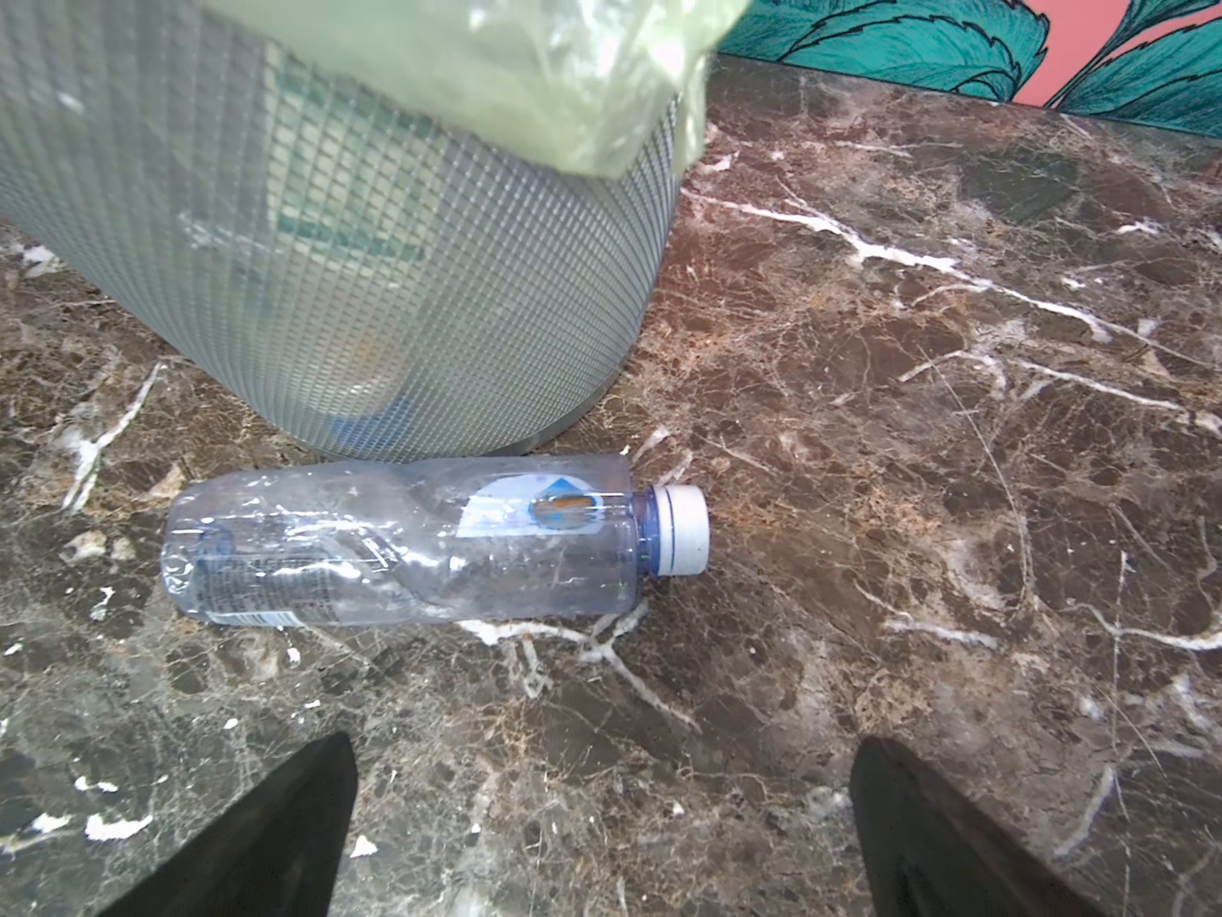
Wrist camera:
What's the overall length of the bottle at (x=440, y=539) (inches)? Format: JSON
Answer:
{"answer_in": 7.0}
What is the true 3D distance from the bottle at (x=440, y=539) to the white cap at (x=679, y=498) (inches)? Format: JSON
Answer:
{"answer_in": 3.3}
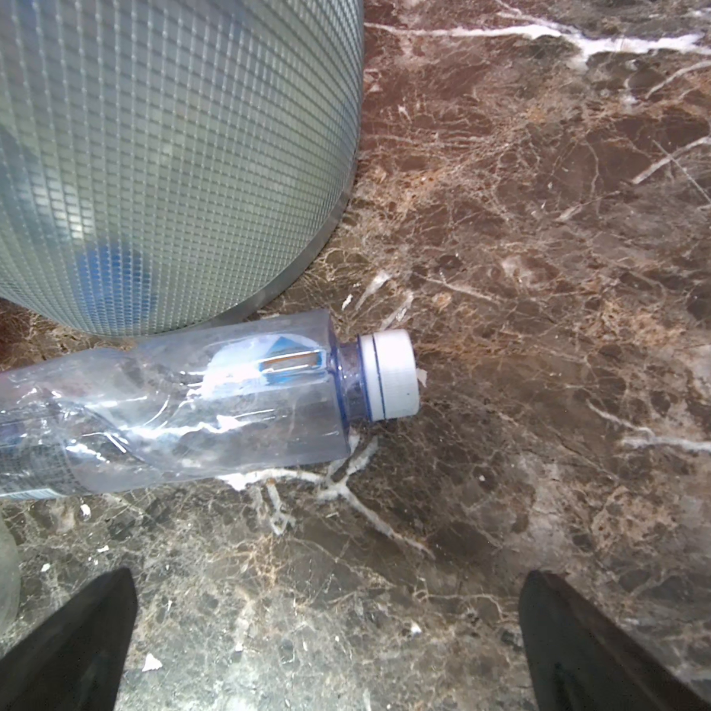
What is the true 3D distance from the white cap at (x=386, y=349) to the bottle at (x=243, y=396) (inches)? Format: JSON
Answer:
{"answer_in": 2.1}
